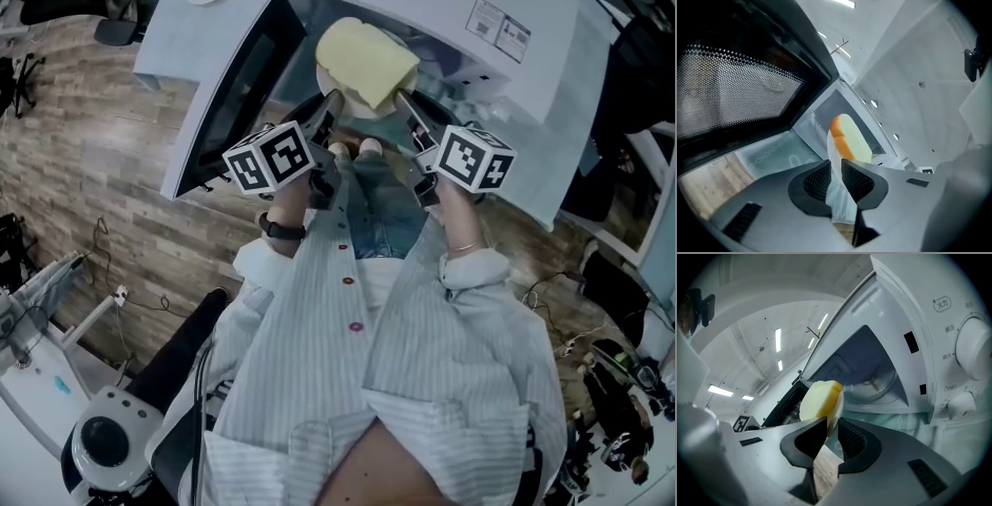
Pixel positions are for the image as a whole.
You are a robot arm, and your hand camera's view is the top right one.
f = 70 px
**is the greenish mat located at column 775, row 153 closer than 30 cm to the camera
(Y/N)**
Y

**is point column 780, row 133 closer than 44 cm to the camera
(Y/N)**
Y

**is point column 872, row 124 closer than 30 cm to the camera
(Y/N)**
Y

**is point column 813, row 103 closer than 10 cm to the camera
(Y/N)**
N

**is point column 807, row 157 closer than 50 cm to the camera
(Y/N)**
Y

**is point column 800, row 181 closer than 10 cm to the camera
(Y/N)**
Y

